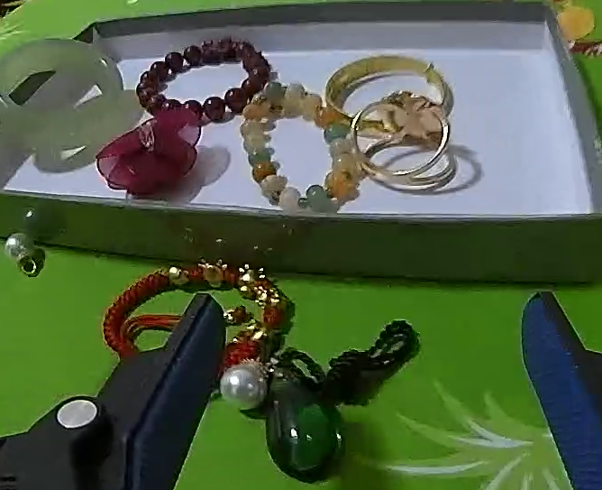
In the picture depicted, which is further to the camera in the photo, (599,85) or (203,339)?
(599,85)

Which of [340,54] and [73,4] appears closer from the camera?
[340,54]

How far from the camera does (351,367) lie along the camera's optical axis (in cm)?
16.0

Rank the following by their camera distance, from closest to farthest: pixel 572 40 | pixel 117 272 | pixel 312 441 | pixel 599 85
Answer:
1. pixel 312 441
2. pixel 117 272
3. pixel 599 85
4. pixel 572 40

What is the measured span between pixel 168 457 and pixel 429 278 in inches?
4.71

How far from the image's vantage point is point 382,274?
0.608 ft

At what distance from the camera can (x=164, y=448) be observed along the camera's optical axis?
0.083 m

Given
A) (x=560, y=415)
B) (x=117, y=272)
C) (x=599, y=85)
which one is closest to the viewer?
(x=560, y=415)

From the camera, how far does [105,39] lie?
34.4 centimetres

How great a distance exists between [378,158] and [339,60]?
9.7 cm

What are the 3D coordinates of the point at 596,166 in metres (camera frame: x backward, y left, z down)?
(-0.168, -0.099, -0.025)

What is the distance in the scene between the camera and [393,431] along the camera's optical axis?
5.93 inches

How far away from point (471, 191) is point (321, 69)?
0.420 ft

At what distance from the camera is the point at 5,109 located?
0.822 feet

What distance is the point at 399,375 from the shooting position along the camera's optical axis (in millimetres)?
163

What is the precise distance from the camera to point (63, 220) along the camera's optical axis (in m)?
0.211

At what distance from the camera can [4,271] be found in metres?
0.225

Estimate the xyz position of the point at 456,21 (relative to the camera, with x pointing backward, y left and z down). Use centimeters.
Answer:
(-27.9, -8.4, -12.2)

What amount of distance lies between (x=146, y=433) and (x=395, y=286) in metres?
0.122

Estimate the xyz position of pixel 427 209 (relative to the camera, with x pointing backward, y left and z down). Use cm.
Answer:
(-20.7, -4.8, -1.3)

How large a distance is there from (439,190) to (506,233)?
0.058 metres

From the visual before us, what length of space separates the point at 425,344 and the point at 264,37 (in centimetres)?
22.2
